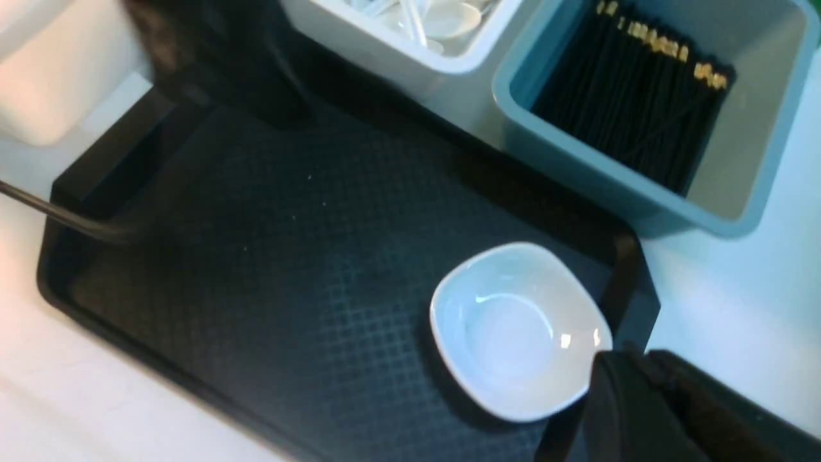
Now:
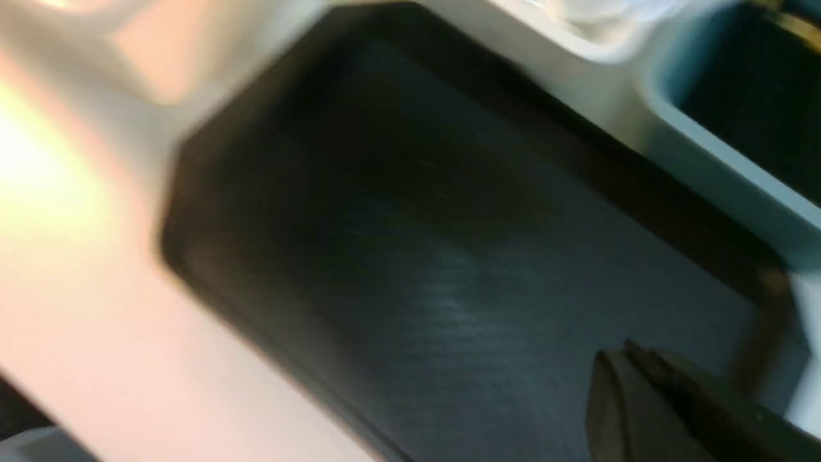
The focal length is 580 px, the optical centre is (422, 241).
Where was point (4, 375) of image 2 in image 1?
out of view
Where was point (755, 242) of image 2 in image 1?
[606, 215]
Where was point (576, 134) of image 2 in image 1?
[443, 137]
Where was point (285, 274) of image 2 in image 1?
[175, 294]
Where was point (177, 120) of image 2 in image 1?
[53, 158]
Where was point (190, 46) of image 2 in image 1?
[57, 85]
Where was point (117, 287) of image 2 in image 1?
[4, 327]
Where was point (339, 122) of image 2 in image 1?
[218, 145]
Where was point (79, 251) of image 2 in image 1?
out of view
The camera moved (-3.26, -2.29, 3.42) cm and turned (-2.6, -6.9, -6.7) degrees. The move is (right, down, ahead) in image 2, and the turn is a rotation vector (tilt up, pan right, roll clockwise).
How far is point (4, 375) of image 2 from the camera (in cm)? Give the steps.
Same point in image 1: out of view, so can't triangulate
Depth ≈ 38.2 cm
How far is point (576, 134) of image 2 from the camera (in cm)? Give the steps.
Same point in image 1: (443, 137)
Lens distortion: small
Without the rotation = (443, 137) rotated by (2.6, 6.9, 6.7) degrees = (528, 115)
Shift in x = 528 - 576 = -48 px
Pixels from centre = 528 - 422 = 106 px
Depth = (focal length · move right - pixels from centre · move ahead) / shift = (580 · (-3.26) - 106 · 3.42) / (-48) = (-1890.8 - 362.52) / (-48) = -2253.32 / (-48) = 46.9 cm
